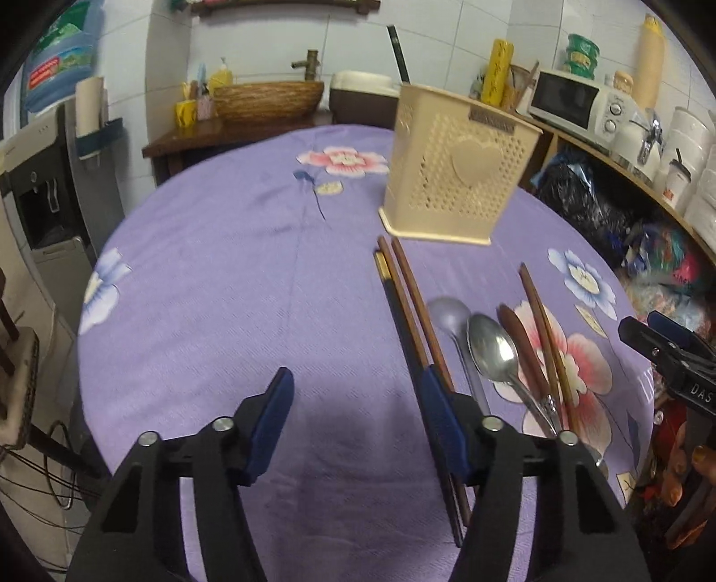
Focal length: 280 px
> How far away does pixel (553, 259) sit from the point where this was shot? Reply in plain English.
Looking through the camera, pixel (553, 259) is about 31.0 cm away.
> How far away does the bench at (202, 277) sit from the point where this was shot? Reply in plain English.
Looking through the camera, the bench at (202, 277) is about 19.5 cm away.
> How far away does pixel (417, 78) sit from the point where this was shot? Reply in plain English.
Looking through the camera, pixel (417, 78) is about 93.3 cm away.
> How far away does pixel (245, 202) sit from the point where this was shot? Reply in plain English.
Looking through the camera, pixel (245, 202) is about 28.5 cm away.
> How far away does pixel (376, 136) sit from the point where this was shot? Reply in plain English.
Looking through the camera, pixel (376, 136) is about 54.7 cm away.
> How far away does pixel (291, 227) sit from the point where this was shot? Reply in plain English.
Looking through the camera, pixel (291, 227) is about 25.9 cm away.
